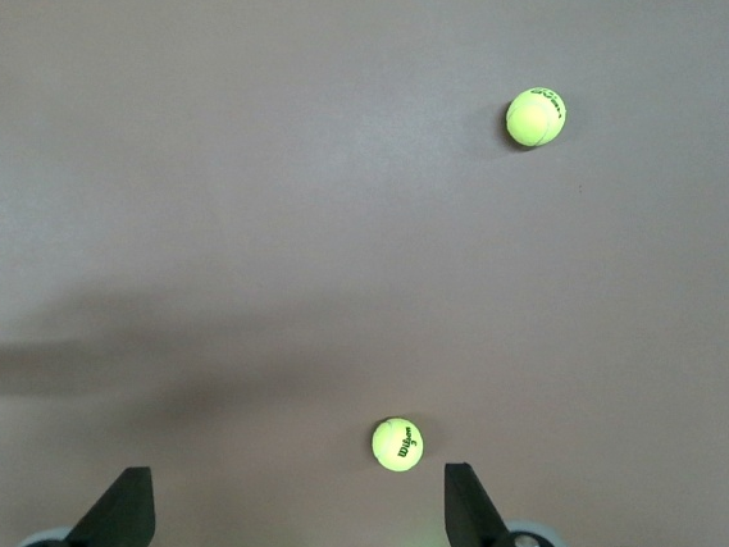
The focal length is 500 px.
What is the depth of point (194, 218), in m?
0.653
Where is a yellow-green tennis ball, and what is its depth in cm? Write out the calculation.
Location: (536, 115)
Endpoints: (506, 116), (565, 116)
Size in pixels = 565 - 506 = 59 px
Real size: about 6.6 cm
Distance = focal length * real size / size in pixels = 500 * 6.6 / 59 = 55.9 cm
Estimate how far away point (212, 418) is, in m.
0.701
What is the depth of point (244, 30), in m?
0.612
